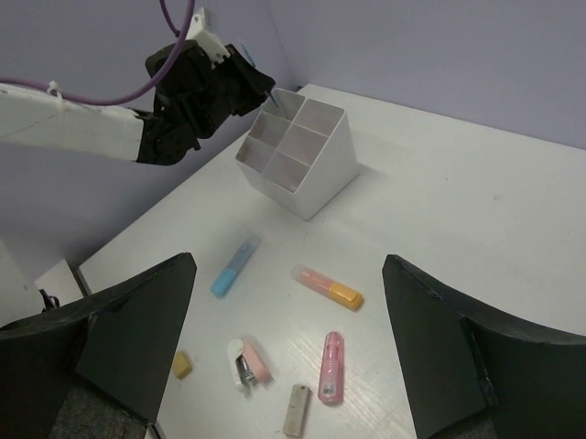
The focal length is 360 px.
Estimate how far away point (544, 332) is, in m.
0.072
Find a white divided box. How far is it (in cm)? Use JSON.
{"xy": [296, 155], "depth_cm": 61.4}
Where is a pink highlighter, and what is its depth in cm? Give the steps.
Pixel: (330, 393)
Edges: (330, 404), (332, 332)
Size in pixels = √((332 − 330)² + (404 − 332)²) = 72 px
Real size ≈ 8.5 cm
Distance = focal length × real size ÷ size in pixels = 360 × 8.5 ÷ 72 = 42.5 cm
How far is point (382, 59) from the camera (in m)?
0.706
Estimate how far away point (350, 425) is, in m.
0.396
